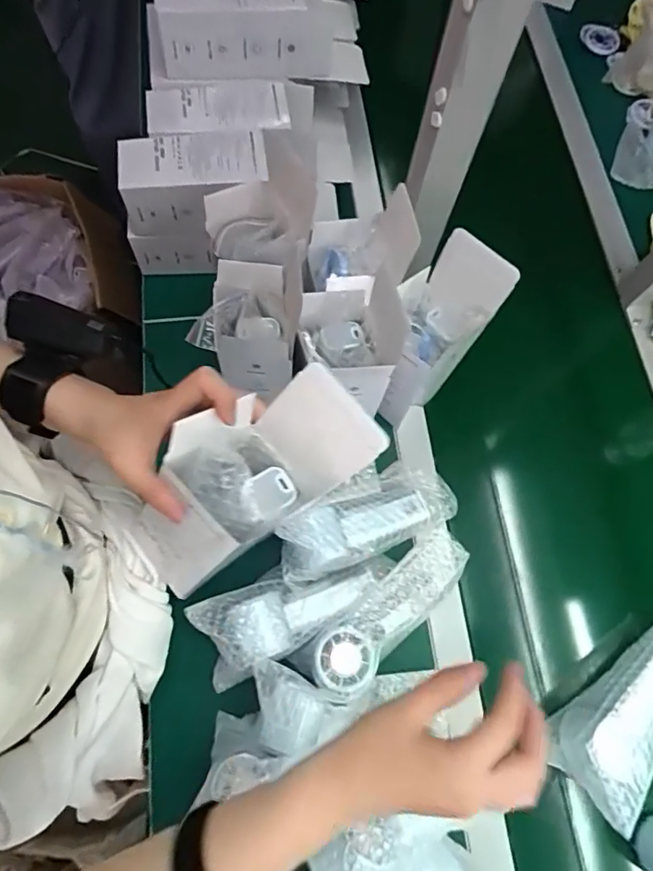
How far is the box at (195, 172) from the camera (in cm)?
60.3
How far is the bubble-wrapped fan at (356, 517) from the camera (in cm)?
56.0
